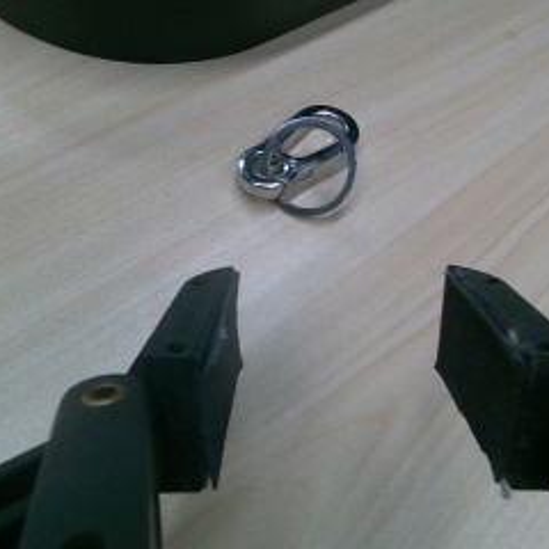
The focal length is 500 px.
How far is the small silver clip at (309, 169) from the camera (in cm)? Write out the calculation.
Real size ≈ 3.2 cm
Opposite edges: (279, 129), (337, 206)
Size in the image = √((337 - 279)² + (206 - 129)²) = 96 px
Distance from the camera = focal length · real size / size in the image = 500 · 3.2 / 96 = 16.7 cm
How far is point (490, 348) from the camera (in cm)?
8.0
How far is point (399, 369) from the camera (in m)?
0.14
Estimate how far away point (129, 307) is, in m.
0.14
